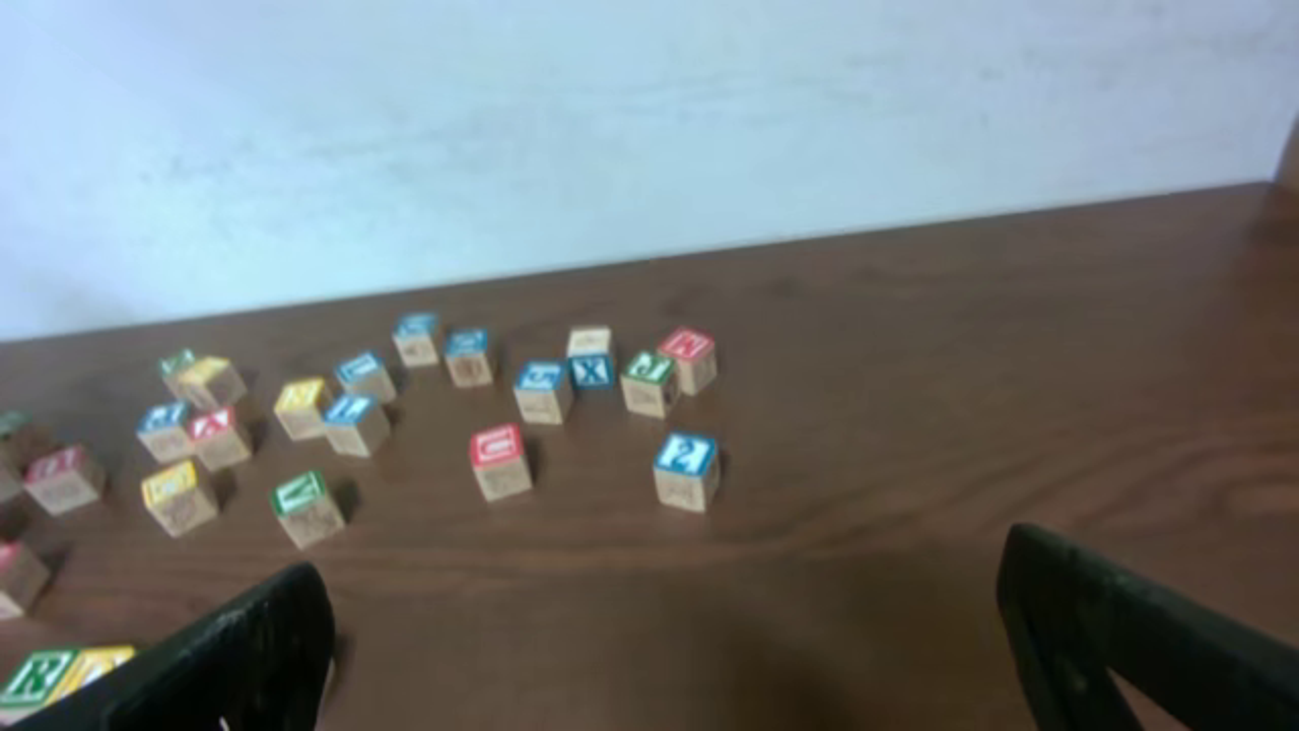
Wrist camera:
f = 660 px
(1) From this photo, how wide is the yellow-faced wooden cube seen at column 305, row 403? Roughly is fine. Answer in a sentence.
Solution: The span of the yellow-faced wooden cube seen at column 305, row 403 from edge to edge is 4 centimetres.
(2) Depth reading at the green block seen at column 299, row 490? Roughly is fine. Answer in a sentence.
Solution: From the lens, the green block seen at column 299, row 490 is about 40 centimetres away.
(3) Camera-to-red-lettered wooden cube seen at column 65, row 476 range? Roughly is fine. Answer in a sentence.
Solution: From where the picture was taken, the red-lettered wooden cube seen at column 65, row 476 is about 44 centimetres away.
(4) Measure the red-lettered wooden cube seen at column 65, row 476 to the yellow-faced wooden cube seen at column 305, row 403, straight line. Roughly is fine. Answer in a sentence.
Solution: The estimated distance from the yellow-faced wooden cube seen at column 305, row 403 to the red-lettered wooden cube seen at column 65, row 476 is 16 centimetres.
